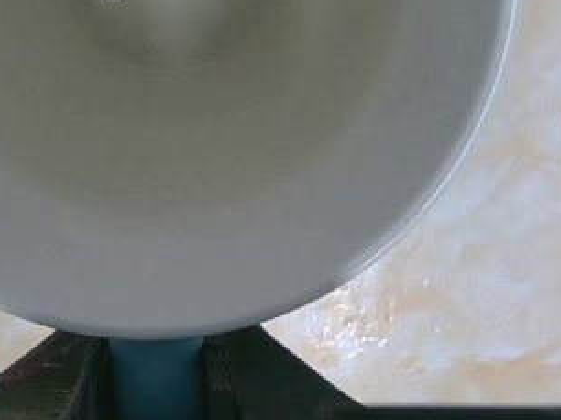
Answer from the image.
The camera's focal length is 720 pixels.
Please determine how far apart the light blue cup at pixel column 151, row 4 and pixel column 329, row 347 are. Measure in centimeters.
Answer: 12.5 centimeters
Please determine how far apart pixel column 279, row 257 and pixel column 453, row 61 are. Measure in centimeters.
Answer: 3.4 centimeters
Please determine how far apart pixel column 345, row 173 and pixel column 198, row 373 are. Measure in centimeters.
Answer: 3.5 centimeters
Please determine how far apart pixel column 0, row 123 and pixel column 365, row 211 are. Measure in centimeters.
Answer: 5.7 centimeters
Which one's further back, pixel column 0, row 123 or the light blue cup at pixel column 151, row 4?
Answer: the light blue cup at pixel column 151, row 4
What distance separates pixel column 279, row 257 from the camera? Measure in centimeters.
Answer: 9.4 centimeters
